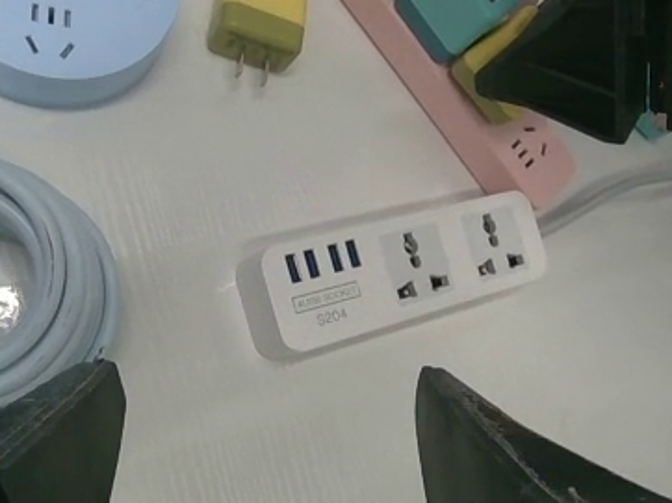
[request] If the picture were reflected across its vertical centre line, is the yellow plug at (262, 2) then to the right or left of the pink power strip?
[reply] right
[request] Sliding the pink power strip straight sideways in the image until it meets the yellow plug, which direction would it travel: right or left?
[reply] left
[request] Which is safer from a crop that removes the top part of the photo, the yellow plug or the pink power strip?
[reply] the pink power strip
